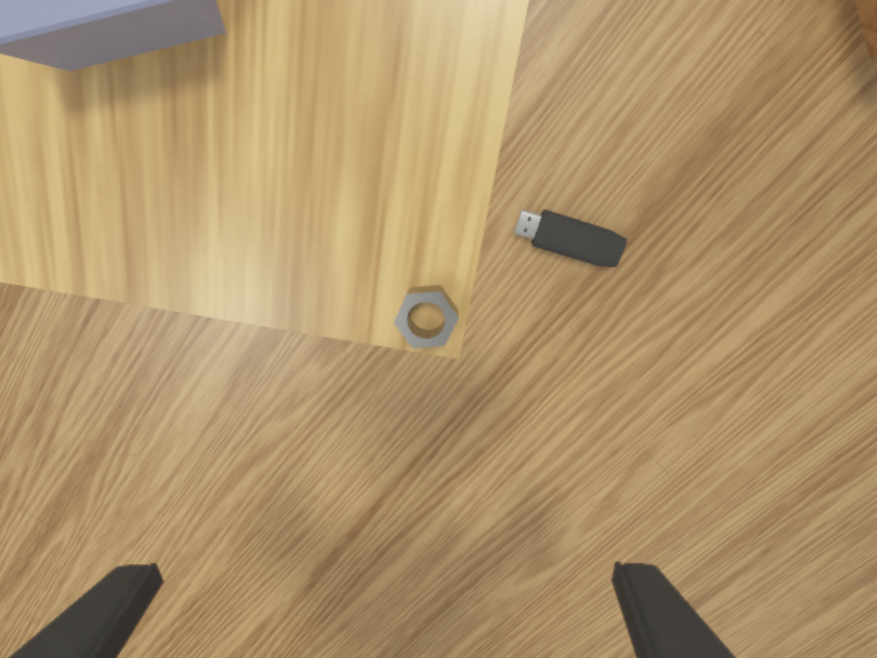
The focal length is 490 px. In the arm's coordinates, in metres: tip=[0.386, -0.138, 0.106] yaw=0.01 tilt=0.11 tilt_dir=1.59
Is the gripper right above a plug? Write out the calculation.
Plug: pixel (572, 238)
Spot straight below the gripper: (425, 355)
Error right in the picture ≈ 0.050 m
Error up in the picture ≈ 0.042 m
Picture right, in the arm's axes = (cos(yaw), sin(yaw)) = (cos(0.01), sin(0.01)) = (1.000, 0.010)
Picture up, in the arm's axes = (-sin(yaw), cos(yaw)) = (-0.010, 1.000)
Move = error right * picture right + error up * picture up = 0.050 * (1.000, 0.010) + 0.042 * (-0.010, 1.000) = (0.050, 0.043) m
New position = tip + move = (0.386, -0.138) + (0.050, 0.043) = (0.436, -0.095) m
Distance to move = sqrt(0.050^2 + 0.043^2) = 0.066 m
Lined up (within 0.02 m)? 0.066 >= 0.02, so no
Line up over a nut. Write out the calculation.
Nut: pixel (419, 333)
Spot straight below the gripper: (425, 355)
Error right in the picture ≈ -0.001 m
Error up in the picture ≈ 0.011 m
Picture right, in the arm's axes = (cos(yaw), sin(yaw)) = (cos(0.01), sin(0.01)) = (1.000, 0.010)
Picture up, in the arm's axes = (-sin(yaw), cos(yaw)) = (-0.010, 1.000)
Move = error right * picture right + error up * picture up = -0.001 * (1.000, 0.010) + 0.011 * (-0.010, 1.000) = (-0.001, 0.011) m
New position = tip + move = (0.386, -0.138) + (-0.001, 0.011) = (0.385, -0.127) m
Distance to move = sqrt((-0.001)^2 + 0.011^2) = 0.011 m
Lined up before moving (within 0.02 m)? 0.011 < 0.02, so yes
